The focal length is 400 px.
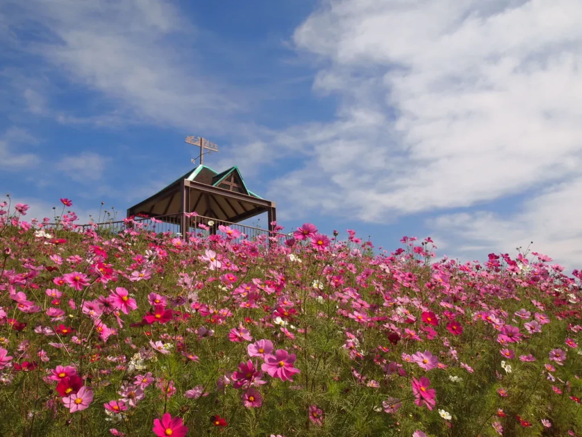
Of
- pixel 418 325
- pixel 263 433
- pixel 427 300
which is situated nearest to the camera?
pixel 263 433

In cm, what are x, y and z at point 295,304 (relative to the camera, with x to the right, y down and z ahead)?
(3, 55, 259)

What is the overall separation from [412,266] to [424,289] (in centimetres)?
171

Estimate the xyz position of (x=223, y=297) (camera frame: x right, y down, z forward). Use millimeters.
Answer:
(-535, 625, 3166)

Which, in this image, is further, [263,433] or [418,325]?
[418,325]

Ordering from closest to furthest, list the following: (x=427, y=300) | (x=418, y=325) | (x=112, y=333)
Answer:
(x=112, y=333)
(x=418, y=325)
(x=427, y=300)

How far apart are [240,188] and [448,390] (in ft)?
42.2

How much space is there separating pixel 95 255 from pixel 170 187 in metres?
11.7

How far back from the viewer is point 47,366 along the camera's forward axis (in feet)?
8.39

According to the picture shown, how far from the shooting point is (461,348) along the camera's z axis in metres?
3.29

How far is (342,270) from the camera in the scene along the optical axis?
443cm

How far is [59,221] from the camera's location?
6.41 meters

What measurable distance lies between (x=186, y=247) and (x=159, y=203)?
449 inches

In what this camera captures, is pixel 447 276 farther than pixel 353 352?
Yes

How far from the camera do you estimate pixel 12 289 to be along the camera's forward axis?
2262mm

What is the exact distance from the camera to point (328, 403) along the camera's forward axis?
2.18m

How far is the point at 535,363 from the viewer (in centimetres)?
334

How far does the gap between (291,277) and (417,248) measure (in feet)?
6.50

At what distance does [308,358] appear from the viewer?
7.94ft

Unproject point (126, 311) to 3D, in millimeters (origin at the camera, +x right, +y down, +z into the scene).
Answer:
(-781, 441, 1907)

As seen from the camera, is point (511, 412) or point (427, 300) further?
point (427, 300)

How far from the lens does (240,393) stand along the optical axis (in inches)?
76.6

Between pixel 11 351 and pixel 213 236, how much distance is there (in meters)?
1.59
